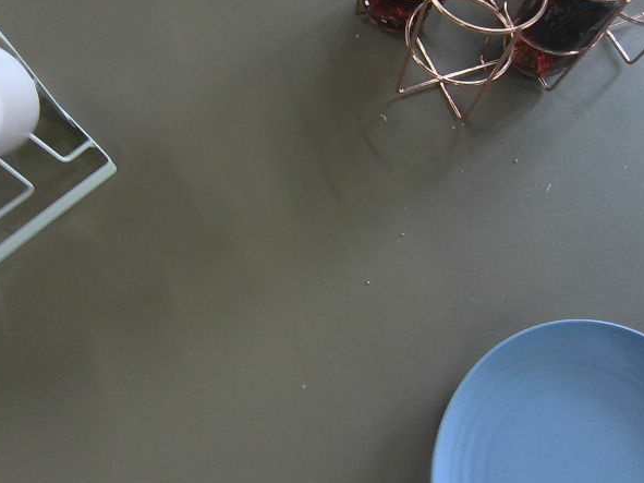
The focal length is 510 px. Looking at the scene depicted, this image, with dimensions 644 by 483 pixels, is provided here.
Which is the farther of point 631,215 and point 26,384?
point 631,215

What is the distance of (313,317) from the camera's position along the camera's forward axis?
37.5 centimetres

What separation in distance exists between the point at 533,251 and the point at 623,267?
7.4 centimetres

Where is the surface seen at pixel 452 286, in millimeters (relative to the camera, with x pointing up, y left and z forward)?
(-34, -101, 391)

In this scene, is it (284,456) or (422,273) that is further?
(422,273)

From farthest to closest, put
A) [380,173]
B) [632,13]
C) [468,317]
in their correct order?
[632,13]
[380,173]
[468,317]

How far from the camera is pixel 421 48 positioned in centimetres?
45.3

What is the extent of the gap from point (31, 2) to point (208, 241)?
0.274 meters

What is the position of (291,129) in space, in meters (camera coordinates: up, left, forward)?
(0.093, 0.025, 0.421)

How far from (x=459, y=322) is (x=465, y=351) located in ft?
0.072

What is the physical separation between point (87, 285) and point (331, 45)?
285 millimetres

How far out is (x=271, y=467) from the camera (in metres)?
0.343

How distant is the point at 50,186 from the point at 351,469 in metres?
0.306

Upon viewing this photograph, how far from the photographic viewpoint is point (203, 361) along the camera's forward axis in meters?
0.360

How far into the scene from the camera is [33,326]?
0.360 m

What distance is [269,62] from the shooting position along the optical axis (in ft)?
1.442

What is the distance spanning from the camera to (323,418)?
355 mm

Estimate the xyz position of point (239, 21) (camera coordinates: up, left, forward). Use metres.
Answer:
(0.196, 0.074, 0.451)

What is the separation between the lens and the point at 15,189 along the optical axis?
386 mm

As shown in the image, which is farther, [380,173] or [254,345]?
[380,173]

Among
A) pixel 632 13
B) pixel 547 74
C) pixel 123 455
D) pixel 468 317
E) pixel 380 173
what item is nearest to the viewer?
pixel 123 455

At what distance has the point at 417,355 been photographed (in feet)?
1.227

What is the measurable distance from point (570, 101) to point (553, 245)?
13.8cm
